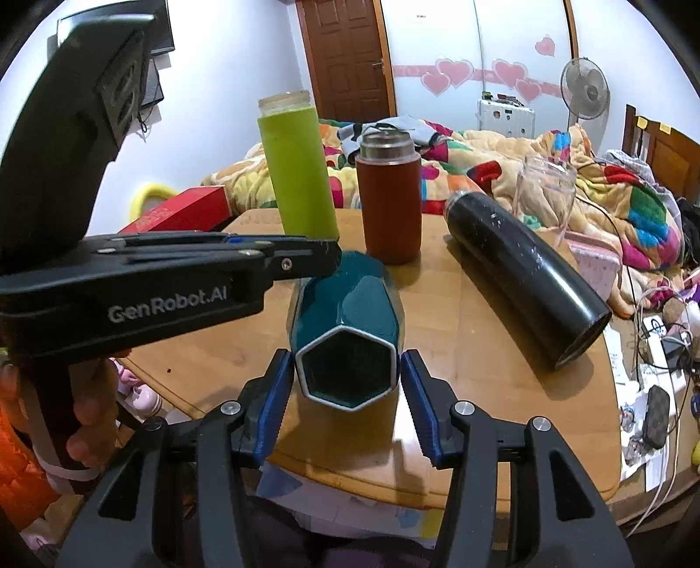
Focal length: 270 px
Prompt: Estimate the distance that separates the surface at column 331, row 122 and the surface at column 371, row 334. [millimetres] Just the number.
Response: 1190

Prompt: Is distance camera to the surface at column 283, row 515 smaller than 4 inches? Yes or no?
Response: No

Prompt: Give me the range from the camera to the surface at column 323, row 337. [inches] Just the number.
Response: 4.1

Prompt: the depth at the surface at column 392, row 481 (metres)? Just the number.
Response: 0.127

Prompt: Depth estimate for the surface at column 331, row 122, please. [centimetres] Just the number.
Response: 102.4

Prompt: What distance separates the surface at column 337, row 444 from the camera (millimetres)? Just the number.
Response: 150

